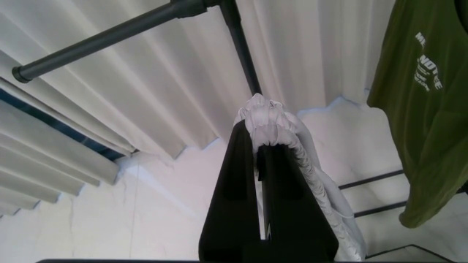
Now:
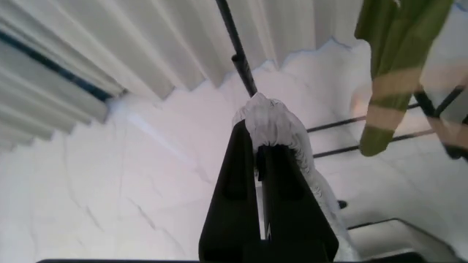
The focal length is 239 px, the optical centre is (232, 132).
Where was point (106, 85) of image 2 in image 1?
[118, 146]
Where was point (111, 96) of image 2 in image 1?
[122, 156]
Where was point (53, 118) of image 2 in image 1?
[62, 180]
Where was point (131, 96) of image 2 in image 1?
[142, 155]
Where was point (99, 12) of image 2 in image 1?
[119, 82]
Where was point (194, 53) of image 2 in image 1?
[207, 115]
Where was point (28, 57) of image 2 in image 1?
[45, 123]
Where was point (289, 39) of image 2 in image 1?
[299, 98]
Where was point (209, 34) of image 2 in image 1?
[222, 97]
